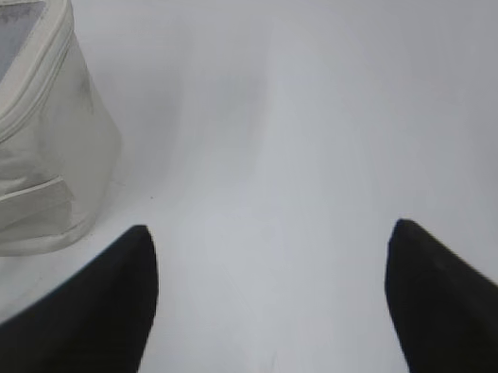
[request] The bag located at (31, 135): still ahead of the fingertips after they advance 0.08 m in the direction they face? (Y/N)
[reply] Y.
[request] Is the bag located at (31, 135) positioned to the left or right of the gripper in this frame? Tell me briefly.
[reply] Left.
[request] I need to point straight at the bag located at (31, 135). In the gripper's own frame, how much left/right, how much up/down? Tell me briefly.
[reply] You'd move 0.139 m to the left and 0.025 m down.
